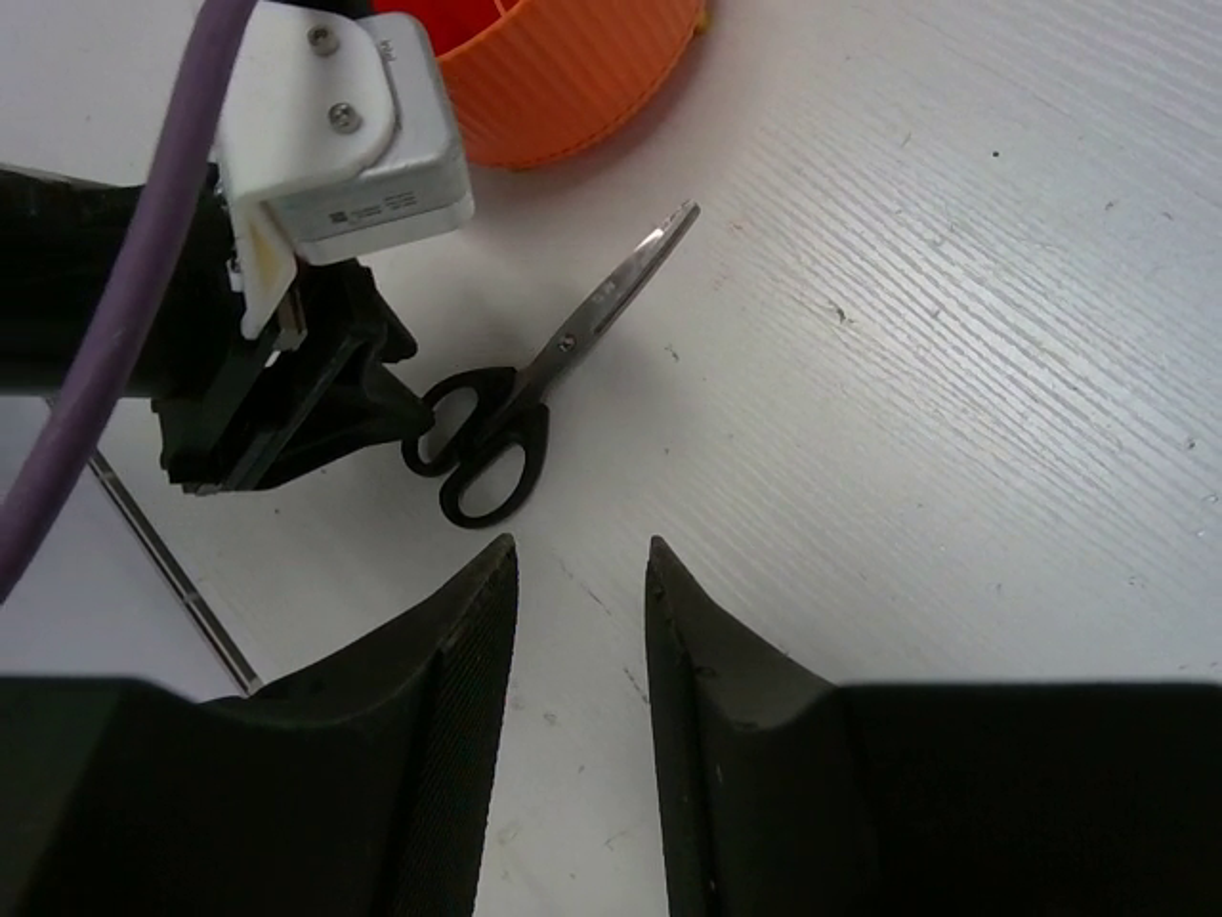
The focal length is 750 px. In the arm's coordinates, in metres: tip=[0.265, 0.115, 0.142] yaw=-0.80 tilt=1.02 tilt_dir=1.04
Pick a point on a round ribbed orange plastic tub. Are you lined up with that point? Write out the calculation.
Round ribbed orange plastic tub: pixel (545, 75)
Going straight down, the gripper lands at: (739, 543)
Error right in the image ≈ -0.038 m
Error up in the image ≈ 0.139 m
Image right, in the arm's axes = (cos(yaw), sin(yaw)) = (cos(-0.80), sin(-0.80)) = (0.697, -0.717)
Image up, in the arm's axes = (-sin(yaw), cos(yaw)) = (0.717, 0.697)
Move = error right × image right + error up × image up = -0.038 × (0.697, -0.717) + 0.139 × (0.717, 0.697) = (0.073, 0.124) m
New position = tip + move = (0.265, 0.115) + (0.073, 0.124) = (0.338, 0.239) m
Length of the move = √(0.073² + 0.124²) = 0.144 m
Lined up (within 0.02 m)? 0.144 ≥ 0.02, so no
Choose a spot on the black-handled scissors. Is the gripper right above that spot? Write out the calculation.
Black-handled scissors: pixel (510, 415)
Going straight down, the gripper lands at: (739, 543)
Error right in the image ≈ -0.092 m
Error up in the image ≈ 0.050 m
Image right, in the arm's axes = (cos(yaw), sin(yaw)) = (cos(-0.80), sin(-0.80)) = (0.697, -0.717)
Image up, in the arm's axes = (-sin(yaw), cos(yaw)) = (0.717, 0.697)
Move = error right × image right + error up × image up = -0.092 × (0.697, -0.717) + 0.050 × (0.717, 0.697) = (-0.028, 0.101) m
New position = tip + move = (0.265, 0.115) + (-0.028, 0.101) = (0.237, 0.216) m
Length of the move = √((-0.028)² + 0.101²) = 0.105 m
Lined up (within 0.02 m)? 0.105 ≥ 0.02, so no
